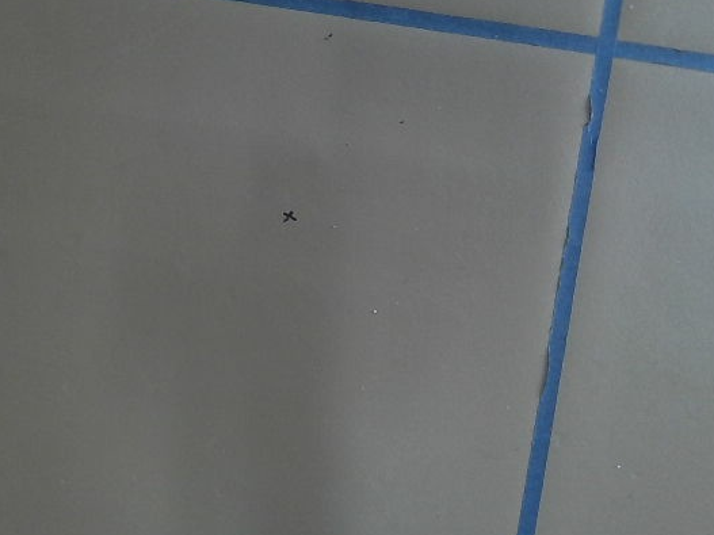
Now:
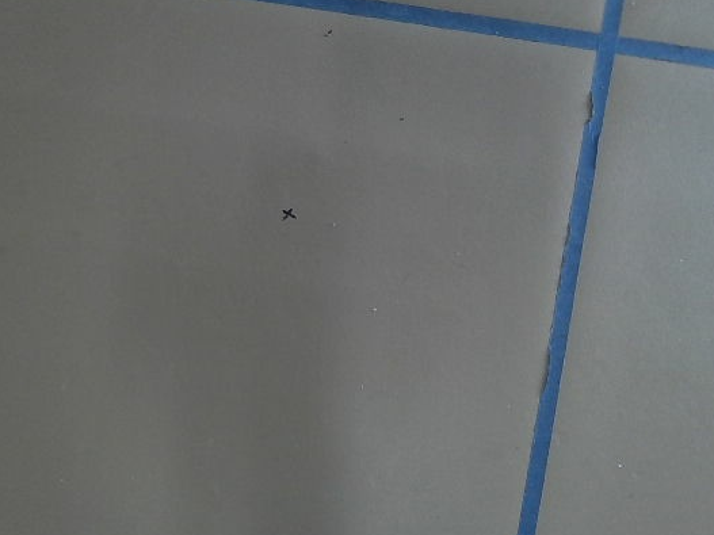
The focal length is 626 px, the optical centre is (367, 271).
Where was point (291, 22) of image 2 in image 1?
[292, 25]
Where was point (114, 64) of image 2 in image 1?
[116, 67]
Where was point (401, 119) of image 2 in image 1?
[401, 122]
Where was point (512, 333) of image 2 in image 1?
[512, 335]
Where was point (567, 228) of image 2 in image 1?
[565, 230]
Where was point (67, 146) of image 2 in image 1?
[68, 149]
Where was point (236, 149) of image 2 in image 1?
[237, 152]
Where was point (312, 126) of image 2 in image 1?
[312, 129]
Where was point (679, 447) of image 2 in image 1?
[677, 448]
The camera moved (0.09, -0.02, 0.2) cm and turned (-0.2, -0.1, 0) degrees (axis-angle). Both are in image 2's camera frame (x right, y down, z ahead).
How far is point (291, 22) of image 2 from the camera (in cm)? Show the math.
Match in image 1: (292, 25)
Lens distortion: small
With the camera's turn undone = (292, 25) rotated by (0.2, 0.1, 0) degrees = (293, 23)
Shift in x = 293 - 291 = 2 px, too small to triangulate
Estimated depth ≈ 36.3 cm
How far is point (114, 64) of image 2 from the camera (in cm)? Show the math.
Match in image 1: (116, 67)
Lens distortion: small
With the camera's turn undone = (116, 67) rotated by (0.2, 0.1, 0) degrees = (117, 65)
Shift in x = 117 - 114 = 3 px, too small to triangulate
Estimated depth ≈ 36.5 cm
